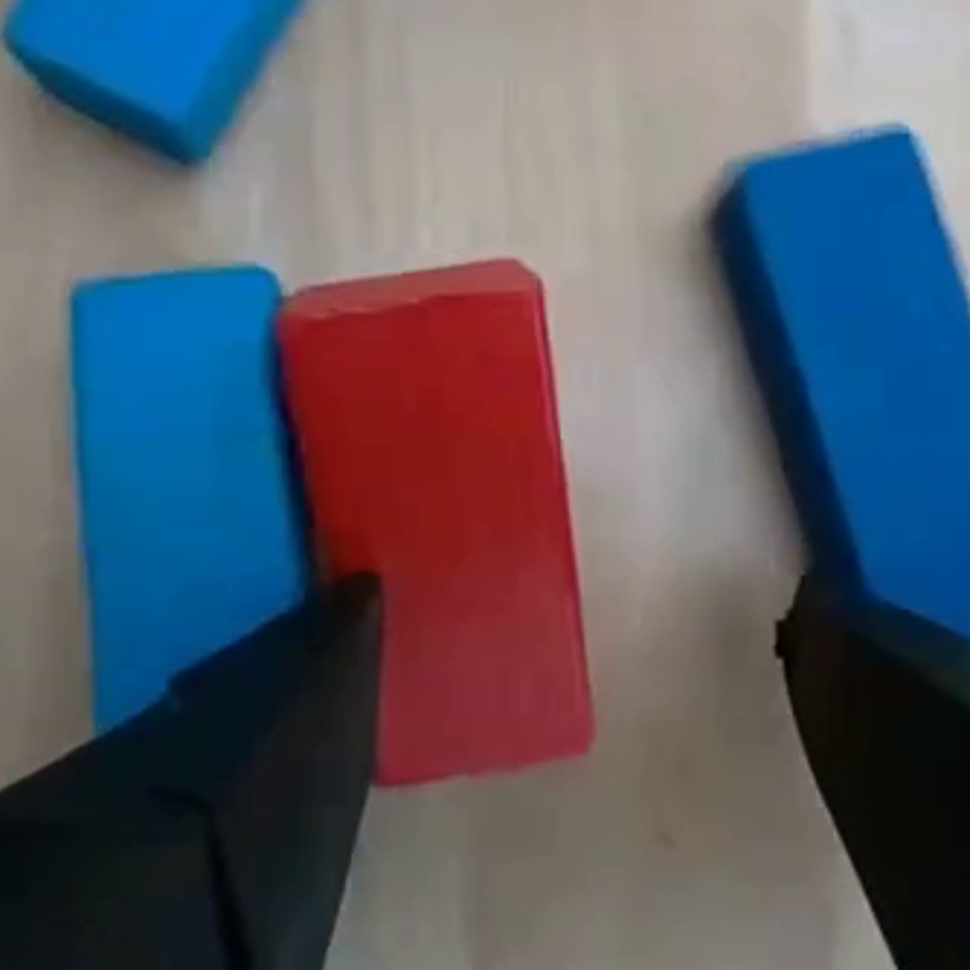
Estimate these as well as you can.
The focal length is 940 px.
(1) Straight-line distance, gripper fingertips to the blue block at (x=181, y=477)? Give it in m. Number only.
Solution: 0.048
